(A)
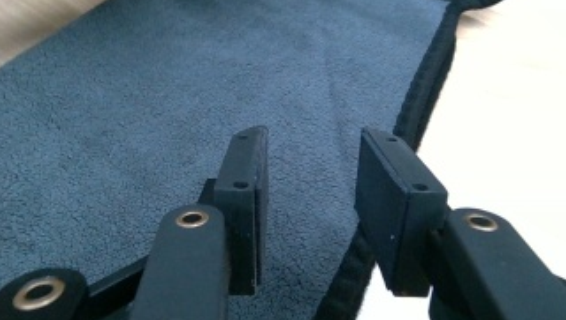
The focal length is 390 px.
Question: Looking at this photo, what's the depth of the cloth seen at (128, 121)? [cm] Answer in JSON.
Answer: {"estimate_cm": 17.4}

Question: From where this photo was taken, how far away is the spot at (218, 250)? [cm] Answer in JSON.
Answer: {"estimate_cm": 6.1}

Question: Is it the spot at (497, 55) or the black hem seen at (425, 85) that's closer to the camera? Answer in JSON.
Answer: {"estimate": "black hem seen at (425, 85)"}

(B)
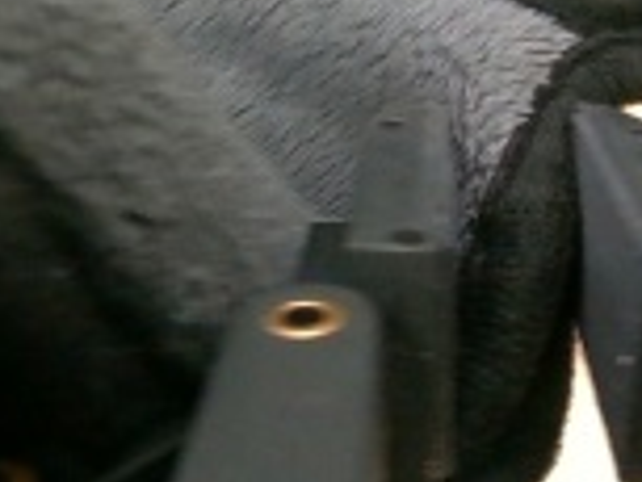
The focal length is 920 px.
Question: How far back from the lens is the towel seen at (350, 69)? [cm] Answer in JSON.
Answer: {"estimate_cm": 12.2}

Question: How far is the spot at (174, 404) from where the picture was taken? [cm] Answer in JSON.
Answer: {"estimate_cm": 7.8}

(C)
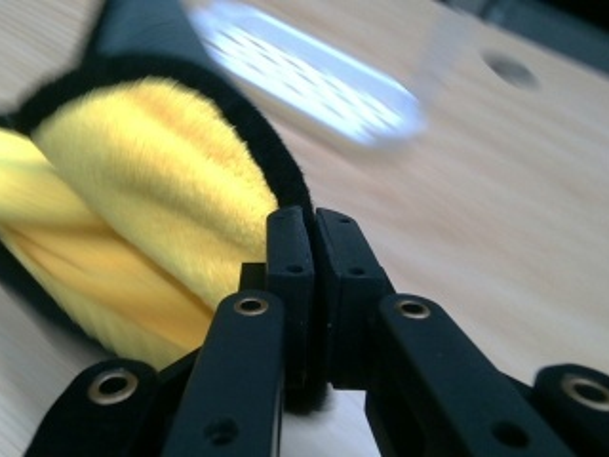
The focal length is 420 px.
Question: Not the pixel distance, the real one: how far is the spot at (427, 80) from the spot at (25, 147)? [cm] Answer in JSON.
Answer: {"estimate_cm": 30.7}

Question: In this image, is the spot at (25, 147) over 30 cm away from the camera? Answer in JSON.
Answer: {"estimate": false}

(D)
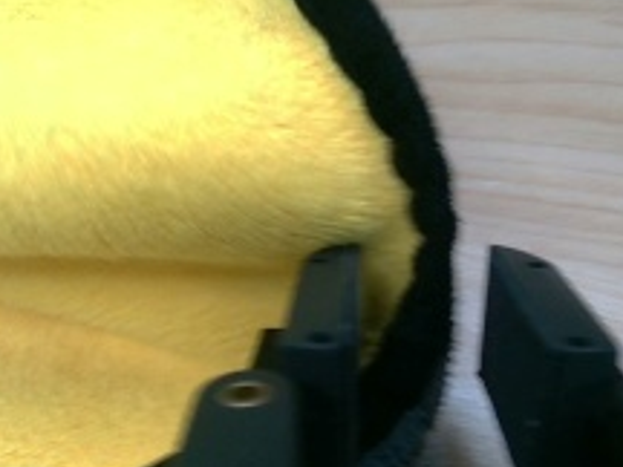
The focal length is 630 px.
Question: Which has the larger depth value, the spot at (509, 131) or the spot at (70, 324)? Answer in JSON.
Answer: {"estimate": "spot at (509, 131)"}

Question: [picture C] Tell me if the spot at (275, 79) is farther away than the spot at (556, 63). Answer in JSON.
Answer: {"estimate": false}

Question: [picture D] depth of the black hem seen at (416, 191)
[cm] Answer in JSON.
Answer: {"estimate_cm": 10.8}

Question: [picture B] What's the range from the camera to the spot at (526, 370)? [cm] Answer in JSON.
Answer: {"estimate_cm": 9.2}

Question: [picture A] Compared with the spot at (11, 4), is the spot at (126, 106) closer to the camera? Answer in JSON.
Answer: {"estimate": true}

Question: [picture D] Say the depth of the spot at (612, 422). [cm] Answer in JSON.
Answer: {"estimate_cm": 6.5}

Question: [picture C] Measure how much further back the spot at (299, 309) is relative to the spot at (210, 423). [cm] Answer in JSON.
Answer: {"estimate_cm": 3.0}

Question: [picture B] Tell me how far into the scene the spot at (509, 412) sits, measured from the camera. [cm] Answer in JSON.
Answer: {"estimate_cm": 9.2}

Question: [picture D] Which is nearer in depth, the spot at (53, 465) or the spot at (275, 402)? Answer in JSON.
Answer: {"estimate": "spot at (275, 402)"}

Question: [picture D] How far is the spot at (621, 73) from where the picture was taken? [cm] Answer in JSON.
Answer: {"estimate_cm": 16.7}

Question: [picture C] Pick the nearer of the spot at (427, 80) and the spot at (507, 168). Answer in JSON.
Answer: {"estimate": "spot at (507, 168)"}

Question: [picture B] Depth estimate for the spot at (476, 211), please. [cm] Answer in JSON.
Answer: {"estimate_cm": 9.8}

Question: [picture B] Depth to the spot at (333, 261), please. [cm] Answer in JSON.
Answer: {"estimate_cm": 7.9}

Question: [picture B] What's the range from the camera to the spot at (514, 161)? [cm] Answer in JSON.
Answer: {"estimate_cm": 9.9}

